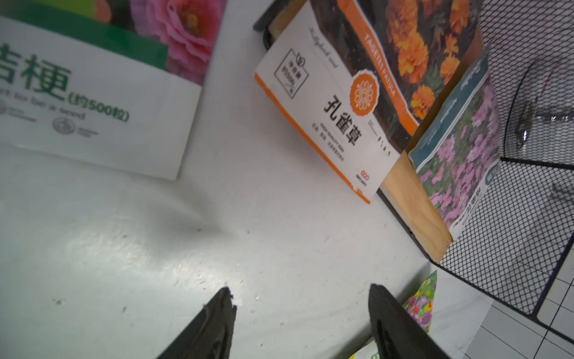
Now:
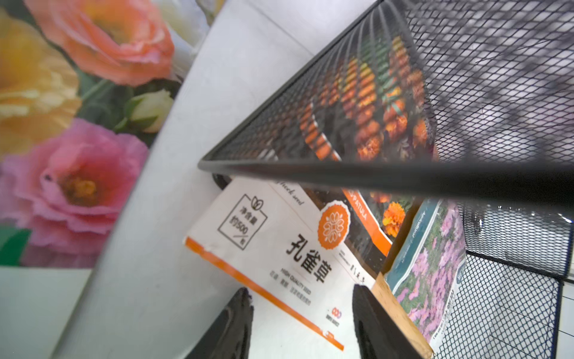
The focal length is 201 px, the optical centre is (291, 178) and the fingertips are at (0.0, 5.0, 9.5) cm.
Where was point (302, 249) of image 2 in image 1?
[337, 110]
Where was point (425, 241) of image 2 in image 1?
[453, 128]
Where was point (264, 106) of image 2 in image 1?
out of view
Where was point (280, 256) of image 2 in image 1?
[319, 111]
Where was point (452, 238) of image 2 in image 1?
[485, 133]
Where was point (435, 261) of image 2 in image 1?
[462, 153]
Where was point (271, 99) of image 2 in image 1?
out of view
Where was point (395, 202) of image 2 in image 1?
[426, 85]
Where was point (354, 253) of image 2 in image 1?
[382, 126]
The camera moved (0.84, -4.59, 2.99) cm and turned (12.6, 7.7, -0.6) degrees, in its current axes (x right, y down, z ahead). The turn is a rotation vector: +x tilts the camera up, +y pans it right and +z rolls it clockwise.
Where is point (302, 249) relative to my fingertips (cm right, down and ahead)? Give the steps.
In image 1: (337, 110)
Lens distortion: small, but non-square pixels can throw off triangulation
Depth ≈ 11.1 cm
Right of the camera ≈ 0.6 cm
Down from the camera ≈ 3.6 cm
From the fingertips = (right, down, depth) - fingertips = (0.6, 3.6, 11.1) - (0.0, 5.0, 9.5) = (0.6, -1.4, 1.6) cm
Between the fingers? no
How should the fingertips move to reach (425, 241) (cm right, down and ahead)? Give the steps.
In image 1: (453, 128)
Lens distortion: small, but non-square pixels can throw off triangulation
Depth ≈ 18.0 cm
Right of the camera ≈ 12.0 cm
Down from the camera ≈ 5.3 cm
From the fingertips = (right, down, depth) - fingertips = (12.0, 5.3, 18.0) - (0.0, 5.0, 9.5) = (12.0, 0.3, 8.5) cm
Between the fingers? no
